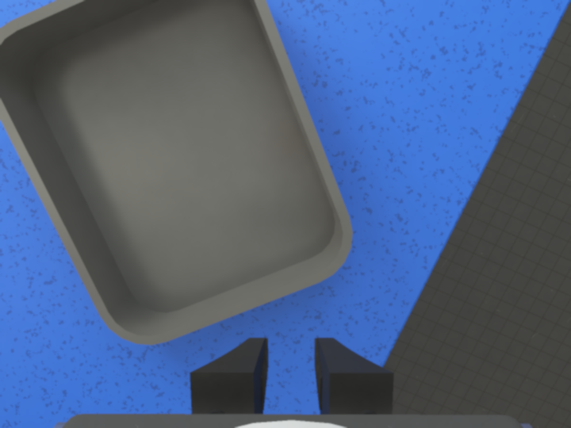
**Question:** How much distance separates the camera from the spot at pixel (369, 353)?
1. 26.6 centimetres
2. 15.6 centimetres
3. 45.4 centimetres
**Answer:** 1

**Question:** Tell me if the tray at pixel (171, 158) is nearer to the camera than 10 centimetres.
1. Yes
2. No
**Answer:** 2

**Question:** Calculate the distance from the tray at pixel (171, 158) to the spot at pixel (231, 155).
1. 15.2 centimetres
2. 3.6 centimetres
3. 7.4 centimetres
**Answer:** 2

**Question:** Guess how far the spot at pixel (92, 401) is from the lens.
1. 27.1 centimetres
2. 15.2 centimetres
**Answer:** 1

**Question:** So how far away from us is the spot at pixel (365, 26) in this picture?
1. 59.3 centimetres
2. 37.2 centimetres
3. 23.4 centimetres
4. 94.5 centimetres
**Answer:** 3

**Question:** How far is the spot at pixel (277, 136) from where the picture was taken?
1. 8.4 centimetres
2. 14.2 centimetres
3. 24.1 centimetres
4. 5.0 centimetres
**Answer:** 3

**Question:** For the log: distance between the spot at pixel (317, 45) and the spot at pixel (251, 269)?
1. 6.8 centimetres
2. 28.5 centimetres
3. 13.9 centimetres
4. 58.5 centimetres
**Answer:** 3

